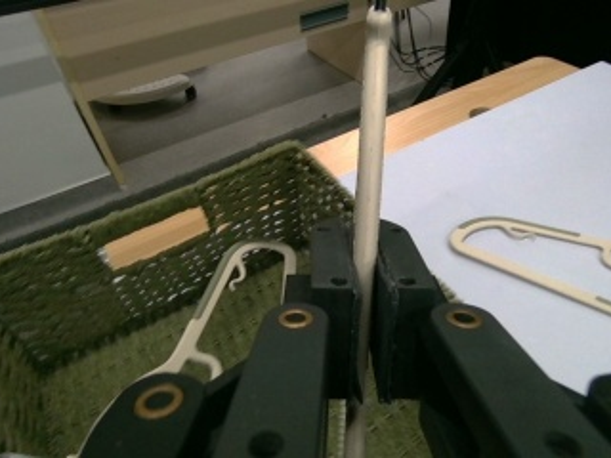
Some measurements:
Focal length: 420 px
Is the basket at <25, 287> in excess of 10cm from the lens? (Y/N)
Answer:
Y
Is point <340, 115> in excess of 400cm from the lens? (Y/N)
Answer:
N
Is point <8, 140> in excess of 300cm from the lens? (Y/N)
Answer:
N
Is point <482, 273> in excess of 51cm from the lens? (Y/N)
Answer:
N
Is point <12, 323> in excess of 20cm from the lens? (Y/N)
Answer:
Y
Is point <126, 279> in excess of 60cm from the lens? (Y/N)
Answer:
N
